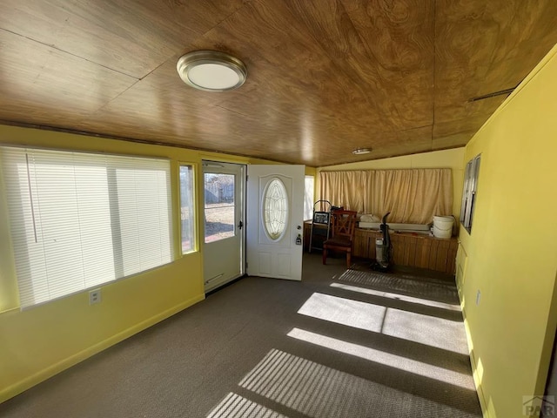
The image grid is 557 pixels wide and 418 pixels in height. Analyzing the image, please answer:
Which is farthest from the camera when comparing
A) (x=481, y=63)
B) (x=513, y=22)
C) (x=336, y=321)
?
(x=336, y=321)

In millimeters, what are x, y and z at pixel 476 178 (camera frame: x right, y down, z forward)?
(2330, -364, 2828)

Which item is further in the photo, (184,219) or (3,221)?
(184,219)

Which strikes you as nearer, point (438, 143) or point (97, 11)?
point (97, 11)

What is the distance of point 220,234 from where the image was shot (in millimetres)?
3625

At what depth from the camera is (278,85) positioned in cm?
118

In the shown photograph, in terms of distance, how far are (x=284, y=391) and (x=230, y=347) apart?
70cm

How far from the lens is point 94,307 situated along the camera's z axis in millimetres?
2180

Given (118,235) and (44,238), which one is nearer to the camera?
(44,238)

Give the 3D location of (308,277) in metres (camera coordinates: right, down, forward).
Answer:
(0.51, 1.17, 4.10)

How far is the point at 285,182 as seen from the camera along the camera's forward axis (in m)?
3.84

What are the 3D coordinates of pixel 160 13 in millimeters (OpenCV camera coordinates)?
(-323, -535, 658)

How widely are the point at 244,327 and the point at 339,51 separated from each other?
8.69ft

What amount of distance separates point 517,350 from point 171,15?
2109mm

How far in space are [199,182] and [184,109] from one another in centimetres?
172

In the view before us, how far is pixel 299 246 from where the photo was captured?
12.6 ft

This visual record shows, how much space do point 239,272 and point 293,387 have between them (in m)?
2.30

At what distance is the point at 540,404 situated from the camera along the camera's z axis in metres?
1.06

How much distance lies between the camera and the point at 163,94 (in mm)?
1207

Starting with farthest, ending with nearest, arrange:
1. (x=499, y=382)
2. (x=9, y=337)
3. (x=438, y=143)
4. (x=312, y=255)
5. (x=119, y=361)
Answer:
(x=312, y=255)
(x=438, y=143)
(x=119, y=361)
(x=9, y=337)
(x=499, y=382)

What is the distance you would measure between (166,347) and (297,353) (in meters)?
1.25

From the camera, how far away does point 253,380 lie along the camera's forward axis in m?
1.96

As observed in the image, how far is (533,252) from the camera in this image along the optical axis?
3.85ft
